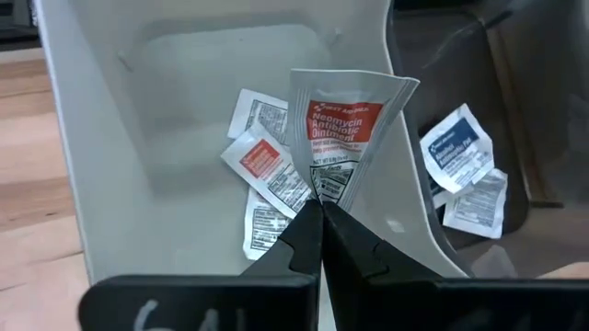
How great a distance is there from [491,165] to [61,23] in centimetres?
25.2

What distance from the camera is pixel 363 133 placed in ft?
0.340

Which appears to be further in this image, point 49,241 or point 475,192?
point 475,192

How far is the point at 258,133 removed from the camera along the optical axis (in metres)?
0.186

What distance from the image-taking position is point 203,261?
17.1 cm

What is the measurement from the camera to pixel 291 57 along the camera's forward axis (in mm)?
195

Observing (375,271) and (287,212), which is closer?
(375,271)

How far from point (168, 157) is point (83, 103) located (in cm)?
6.4

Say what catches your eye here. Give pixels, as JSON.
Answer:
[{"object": "grey-white bin", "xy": [111, 165]}]

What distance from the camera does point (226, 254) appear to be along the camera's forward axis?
0.175 m

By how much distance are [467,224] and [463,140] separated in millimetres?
61

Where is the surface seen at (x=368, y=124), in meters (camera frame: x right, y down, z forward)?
(0.025, -0.015, 0.102)

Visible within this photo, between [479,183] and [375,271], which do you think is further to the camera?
[479,183]

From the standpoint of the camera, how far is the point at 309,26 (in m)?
0.196

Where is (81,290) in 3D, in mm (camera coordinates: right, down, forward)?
(-114, 65, 156)

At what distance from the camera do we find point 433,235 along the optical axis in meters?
0.145

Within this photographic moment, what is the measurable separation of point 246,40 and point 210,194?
0.099m

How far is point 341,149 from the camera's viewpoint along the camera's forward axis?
10.7 cm
